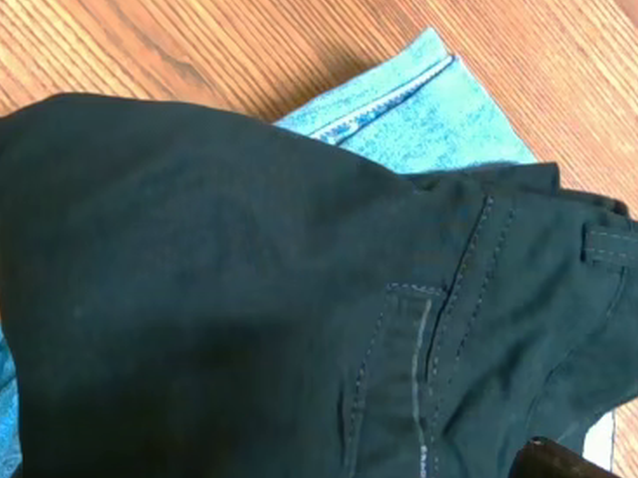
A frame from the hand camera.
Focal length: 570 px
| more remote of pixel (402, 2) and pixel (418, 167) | pixel (402, 2) |
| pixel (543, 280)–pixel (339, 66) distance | 165 mm |
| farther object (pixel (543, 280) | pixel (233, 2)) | pixel (233, 2) |
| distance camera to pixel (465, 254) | 187 mm |
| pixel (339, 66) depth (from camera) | 305 mm |
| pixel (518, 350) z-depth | 194 mm |
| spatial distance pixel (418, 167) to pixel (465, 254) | 80 mm |
